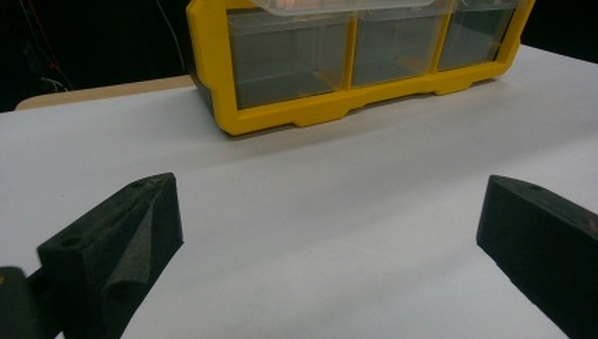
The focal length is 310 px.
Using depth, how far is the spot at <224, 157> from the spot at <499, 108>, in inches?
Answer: Approximately 12 inches
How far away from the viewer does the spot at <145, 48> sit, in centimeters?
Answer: Approximately 155 centimeters
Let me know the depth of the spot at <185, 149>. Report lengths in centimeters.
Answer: Approximately 27 centimeters
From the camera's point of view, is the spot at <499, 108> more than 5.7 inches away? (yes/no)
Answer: Yes
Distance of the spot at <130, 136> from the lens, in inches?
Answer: Approximately 11 inches
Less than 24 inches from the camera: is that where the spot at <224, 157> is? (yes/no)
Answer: Yes
